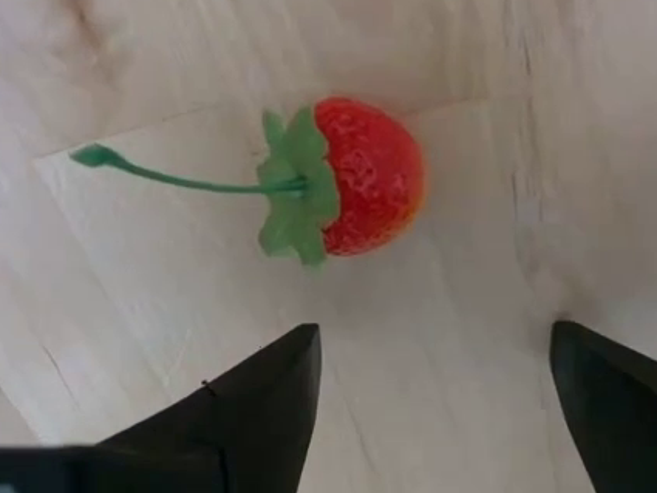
the spot at pixel column 79, row 14 distance to camera = 97 mm
the spot at pixel column 580, row 207 z-depth = 92 mm
the spot at pixel column 70, row 421 z-depth = 151 mm
est. distance the spot at pixel column 3, row 257 to the spot at pixel column 79, row 14 = 62 mm
